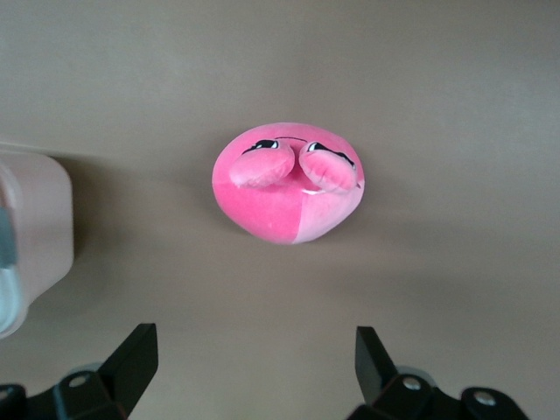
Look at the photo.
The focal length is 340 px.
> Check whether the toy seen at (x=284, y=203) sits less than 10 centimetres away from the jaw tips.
No.
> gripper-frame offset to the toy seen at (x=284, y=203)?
Right by 1.5 centimetres, up by 4.6 centimetres, forward by 19.5 centimetres.
